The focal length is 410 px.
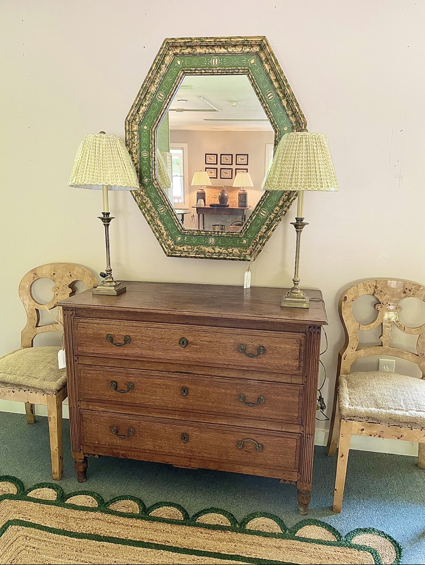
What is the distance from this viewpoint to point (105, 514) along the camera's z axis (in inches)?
67.5

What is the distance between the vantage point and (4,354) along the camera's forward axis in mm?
2293

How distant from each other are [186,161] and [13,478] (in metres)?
1.73

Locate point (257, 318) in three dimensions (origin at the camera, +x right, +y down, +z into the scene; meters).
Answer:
(0.18, 0.14, 1.62)

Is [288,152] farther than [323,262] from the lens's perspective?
No

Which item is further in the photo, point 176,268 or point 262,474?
point 176,268

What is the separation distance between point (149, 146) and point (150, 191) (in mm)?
222

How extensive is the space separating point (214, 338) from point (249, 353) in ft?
0.51

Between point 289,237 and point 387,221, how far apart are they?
1.57 ft

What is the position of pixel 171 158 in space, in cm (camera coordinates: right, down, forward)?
(-21, -62, 205)

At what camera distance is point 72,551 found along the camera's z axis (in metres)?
1.55

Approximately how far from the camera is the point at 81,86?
6.95 ft

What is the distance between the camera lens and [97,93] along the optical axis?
2.11 metres

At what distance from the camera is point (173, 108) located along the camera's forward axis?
2.01m

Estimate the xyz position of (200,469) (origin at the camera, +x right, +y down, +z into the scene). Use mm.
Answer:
(-57, 931, 2029)

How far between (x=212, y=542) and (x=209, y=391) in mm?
567

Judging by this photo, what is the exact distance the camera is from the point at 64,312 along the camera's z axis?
1804mm

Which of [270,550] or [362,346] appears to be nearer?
[270,550]

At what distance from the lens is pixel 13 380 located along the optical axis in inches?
75.4

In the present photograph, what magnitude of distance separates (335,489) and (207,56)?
204 centimetres

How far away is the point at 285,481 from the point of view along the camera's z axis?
174 cm
